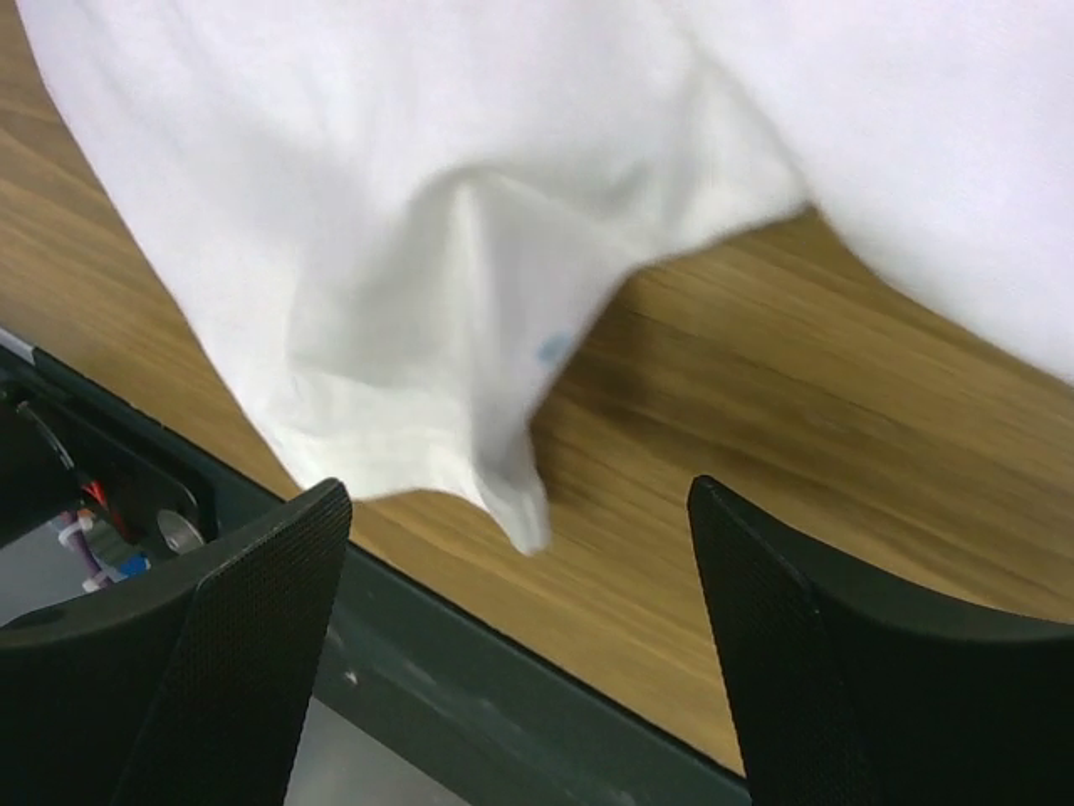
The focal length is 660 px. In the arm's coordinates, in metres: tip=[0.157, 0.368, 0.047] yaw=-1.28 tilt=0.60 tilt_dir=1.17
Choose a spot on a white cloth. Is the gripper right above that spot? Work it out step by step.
White cloth: pixel (396, 334)
Where the gripper would land: (576, 426)
Error right in the picture ≈ -0.044 m
Error up in the picture ≈ 0.026 m
Picture right, in the arm's axes = (cos(yaw), sin(yaw)) = (cos(-1.28), sin(-1.28)) = (0.287, -0.958)
Picture up, in the arm's axes = (-sin(yaw), cos(yaw)) = (0.958, 0.287)
Move = error right * picture right + error up * picture up = -0.044 * (0.287, -0.958) + 0.026 * (0.958, 0.287) = (0.012, 0.050) m
Target = tip + move = (0.157, 0.368) + (0.012, 0.050) = (0.169, 0.418) m
Length of the move = sqrt(0.012^2 + 0.050^2) = 0.051 m
Lined up (within 0.02 m)? 0.051 >= 0.02, so no
